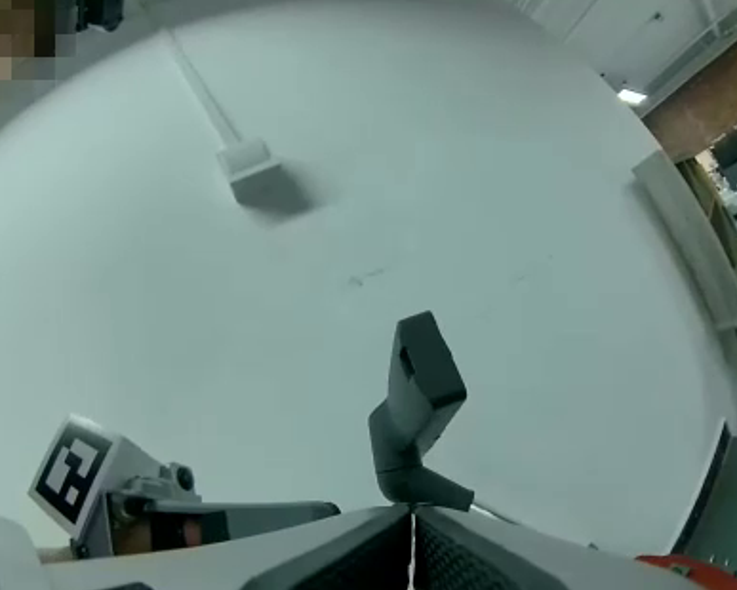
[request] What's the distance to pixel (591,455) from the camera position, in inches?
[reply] The depth is 15.8 in.
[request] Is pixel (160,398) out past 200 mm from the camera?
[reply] Yes.
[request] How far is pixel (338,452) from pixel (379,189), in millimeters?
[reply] My estimate is 445 mm.
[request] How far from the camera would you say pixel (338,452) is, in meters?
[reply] 0.356 m or so.
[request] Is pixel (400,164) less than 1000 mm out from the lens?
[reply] Yes.
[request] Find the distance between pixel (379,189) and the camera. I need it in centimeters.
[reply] 52.9 cm from the camera.
